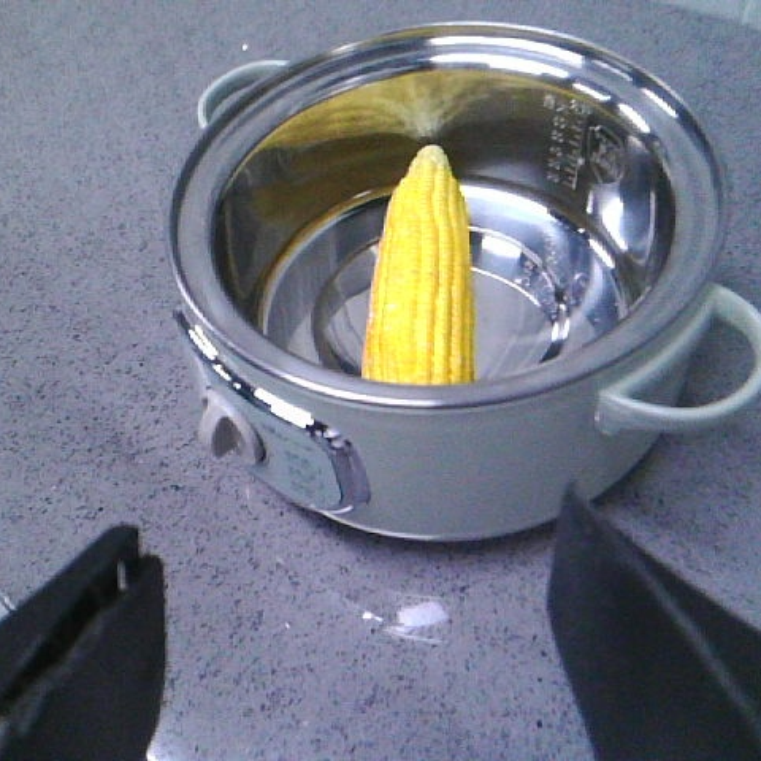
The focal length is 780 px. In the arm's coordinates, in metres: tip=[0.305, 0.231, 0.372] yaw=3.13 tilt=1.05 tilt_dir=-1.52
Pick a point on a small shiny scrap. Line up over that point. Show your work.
Small shiny scrap: at (419, 615)
Where the gripper would land: below the image
Offset right in the image: about 0.001 m
Offset up in the image: about 0.092 m
Image right, in the arm's axes = (cos(yaw), sin(yaw)) = (cos(3.13), sin(3.13)) = (-1.000, 0.012)
Image up, in the arm's axes = (-sin(yaw), cos(yaw)) = (-0.012, -1.000)
Move = offset right * image right + offset up * image up = 0.001 * (-1.000, 0.012) + 0.092 * (-0.012, -1.000) = (-0.002, -0.092) m
Target = tip + move = (0.305, 0.231) + (-0.002, -0.092) = (0.303, 0.139) m
Length of the move = sqrt((-0.002)^2 + (-0.092)^2) = 0.092 m
Lined up to begin with (within 0.02 m)? 0.092 >= 0.02, so no
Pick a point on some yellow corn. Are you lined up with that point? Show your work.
Yellow corn: at (420, 275)
Where the gripper would land: below the image
Offset right in the image: about 0.017 m
Offset up in the image: about 0.214 m
Image right, in the arm's axes = (cos(yaw), sin(yaw)) = (cos(3.13), sin(3.13)) = (-1.000, 0.012)
Image up, in the arm's axes = (-sin(yaw), cos(yaw)) = (-0.012, -1.000)
Move = offset right * image right + offset up * image up = 0.017 * (-1.000, 0.012) + 0.214 * (-0.012, -1.000) = (-0.020, -0.214) m
Target = tip + move = (0.305, 0.231) + (-0.020, -0.214) = (0.285, 0.017) m
Length of the move = sqrt((-0.020)^2 + (-0.214)^2) = 0.215 m
Lined up (within 0.02 m)? 0.215 >= 0.02, so no
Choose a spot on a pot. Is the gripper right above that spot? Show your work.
Pot: at (468, 452)
Where the gripper would land: below the image
Offset right in the image: about 0.028 m
Offset up in the image: about 0.111 m
Image right, in the arm's axes = (cos(yaw), sin(yaw)) = (cos(3.13), sin(3.13)) = (-1.000, 0.012)
Image up, in the arm's axes = (-sin(yaw), cos(yaw)) = (-0.012, -1.000)
Move = offset right * image right + offset up * image up = 0.028 * (-1.000, 0.012) + 0.111 * (-0.012, -1.000) = (-0.029, -0.111) m
Target = tip + move = (0.305, 0.231) + (-0.029, -0.111) = (0.276, 0.120) m
Length of the move = sqrt((-0.029)^2 + (-0.111)^2) = 0.115 m
Lined up (within 0.02 m)? 0.115 >= 0.02, so no
